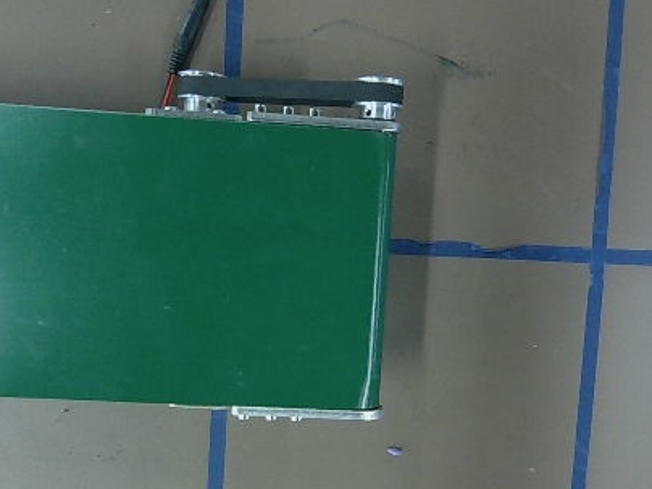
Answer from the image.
<question>Looking at this photo, is pixel (28, 347) or pixel (493, 220) farther from where the picture was taken?</question>
<answer>Pixel (493, 220).</answer>
<question>Distance from pixel (391, 320) to pixel (352, 105)?</question>
<answer>6 in.</answer>
<question>Does pixel (626, 463) sit beyond the 40 in mark from the camera?</question>
<answer>Nope.</answer>
<question>Give the depth of pixel (352, 105) relative to the camera.</question>
<answer>15 in.</answer>
<question>What distance separates pixel (396, 383) from the camera?</question>
<answer>19 in.</answer>
